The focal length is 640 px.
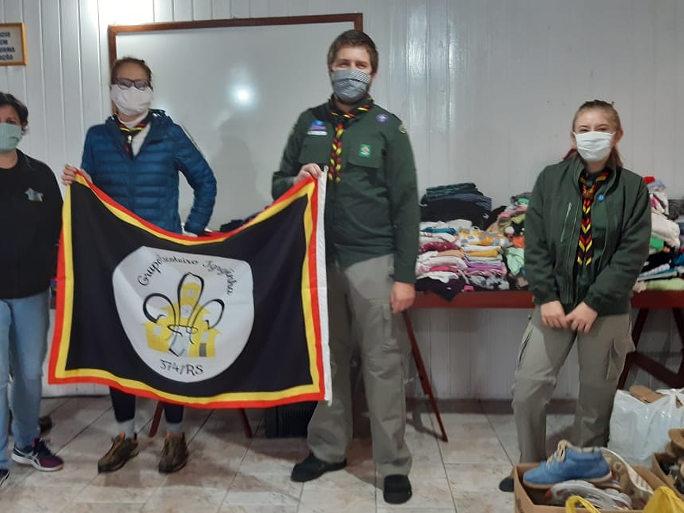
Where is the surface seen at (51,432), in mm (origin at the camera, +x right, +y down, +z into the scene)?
(-1440, 874, 3124)

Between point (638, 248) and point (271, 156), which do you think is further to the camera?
point (271, 156)

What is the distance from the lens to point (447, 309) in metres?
3.55

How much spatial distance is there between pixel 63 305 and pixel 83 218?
0.35 meters

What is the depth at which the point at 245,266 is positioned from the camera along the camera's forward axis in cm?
233

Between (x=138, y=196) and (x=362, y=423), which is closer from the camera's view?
(x=138, y=196)

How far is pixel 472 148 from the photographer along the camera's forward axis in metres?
3.46

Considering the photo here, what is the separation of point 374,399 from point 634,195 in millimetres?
1161

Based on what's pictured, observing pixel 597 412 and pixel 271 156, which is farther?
pixel 271 156

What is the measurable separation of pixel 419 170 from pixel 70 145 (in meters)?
1.97

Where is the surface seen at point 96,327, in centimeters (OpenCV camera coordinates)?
(-95, 27, 243)

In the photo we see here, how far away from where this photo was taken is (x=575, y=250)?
2.27 m

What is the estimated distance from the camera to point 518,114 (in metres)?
3.43

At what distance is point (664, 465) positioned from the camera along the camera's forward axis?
2192 mm

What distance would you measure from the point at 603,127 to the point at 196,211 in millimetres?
1555

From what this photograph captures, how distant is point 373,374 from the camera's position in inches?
93.4

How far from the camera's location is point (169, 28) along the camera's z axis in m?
3.44

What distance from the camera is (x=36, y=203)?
2.43m

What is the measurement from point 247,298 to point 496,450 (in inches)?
54.1

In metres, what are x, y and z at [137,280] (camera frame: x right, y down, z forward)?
(-0.78, 0.09, 2.40)

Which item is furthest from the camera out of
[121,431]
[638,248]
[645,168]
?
[645,168]

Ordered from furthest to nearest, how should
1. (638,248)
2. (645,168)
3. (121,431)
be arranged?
(645,168) > (121,431) > (638,248)

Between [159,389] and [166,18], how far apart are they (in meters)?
2.10
